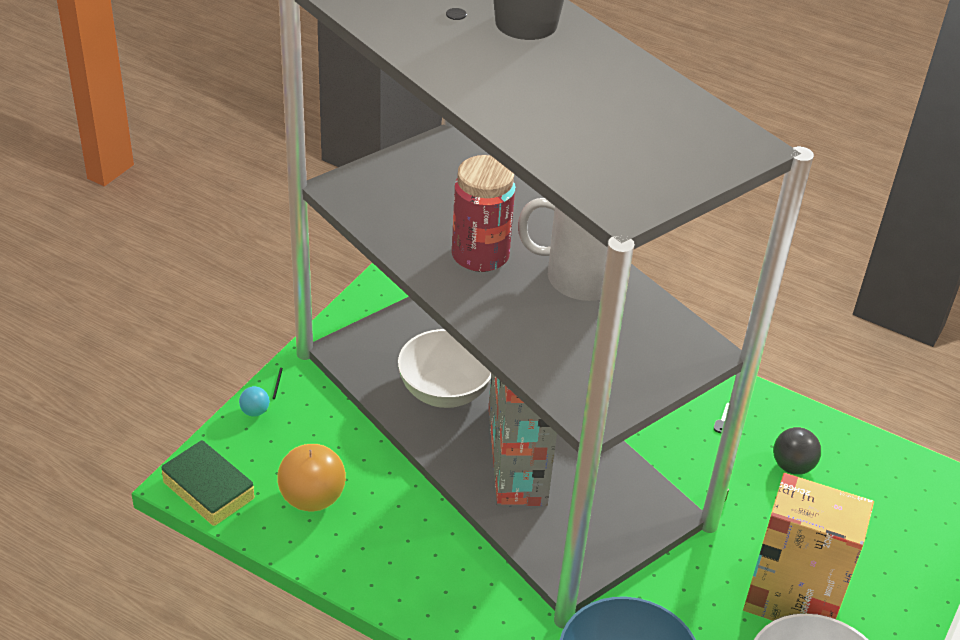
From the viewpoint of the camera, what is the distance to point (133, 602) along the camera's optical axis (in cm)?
233.5

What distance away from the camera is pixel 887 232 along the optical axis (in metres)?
2.782

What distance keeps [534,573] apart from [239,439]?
0.399 metres

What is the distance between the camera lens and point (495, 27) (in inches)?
55.85

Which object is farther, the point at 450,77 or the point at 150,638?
the point at 150,638

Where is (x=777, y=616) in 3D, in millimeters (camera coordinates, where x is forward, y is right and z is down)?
(1542, 322, 321)

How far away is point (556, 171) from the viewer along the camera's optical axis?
4.094 ft

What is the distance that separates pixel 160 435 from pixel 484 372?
104.5 cm

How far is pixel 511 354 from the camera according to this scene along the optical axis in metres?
1.446

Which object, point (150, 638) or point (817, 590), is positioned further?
point (150, 638)

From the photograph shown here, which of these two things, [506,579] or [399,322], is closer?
[506,579]

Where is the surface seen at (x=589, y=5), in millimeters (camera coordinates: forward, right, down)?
(3812, 293, -841)

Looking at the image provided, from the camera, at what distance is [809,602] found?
4.951 feet

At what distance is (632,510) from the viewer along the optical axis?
1636mm

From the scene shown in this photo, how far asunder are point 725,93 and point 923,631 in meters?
2.180

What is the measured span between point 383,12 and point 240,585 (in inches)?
48.88

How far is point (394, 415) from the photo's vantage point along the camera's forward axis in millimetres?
1727
